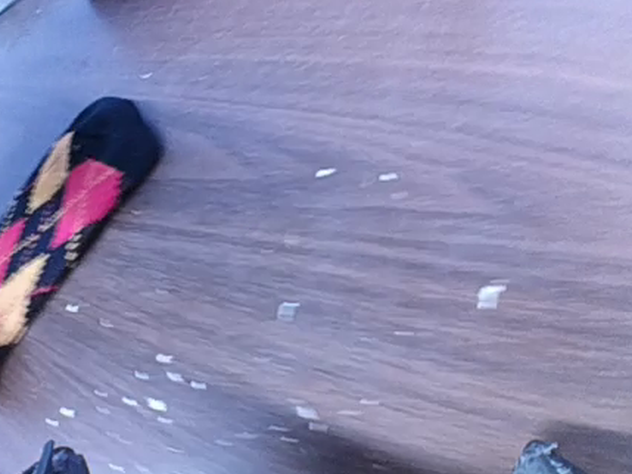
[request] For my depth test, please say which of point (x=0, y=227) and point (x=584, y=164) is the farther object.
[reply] Point (x=0, y=227).
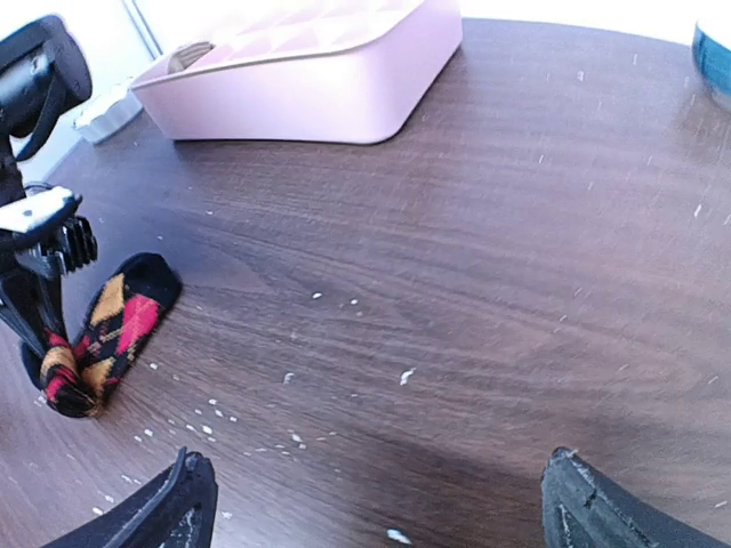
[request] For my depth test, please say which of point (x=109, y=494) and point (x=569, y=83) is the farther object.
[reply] Point (x=569, y=83).
